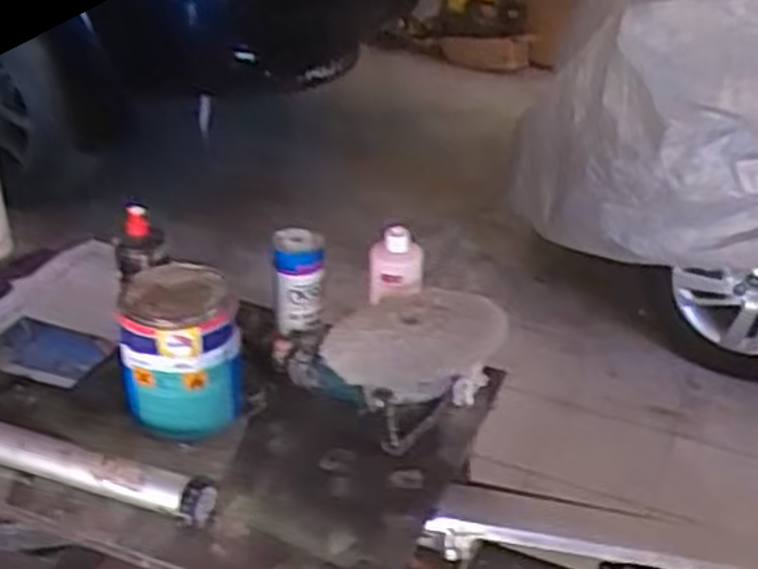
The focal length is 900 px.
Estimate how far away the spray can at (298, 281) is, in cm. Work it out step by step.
Edges: (298, 227), (298, 331)
Actual size ~ 17.4 cm
Size in the image = 331 - 227 = 104 px
Depth = focal length * actual size / size in the image = 900 * 17.4 / 104 = 150.6 cm
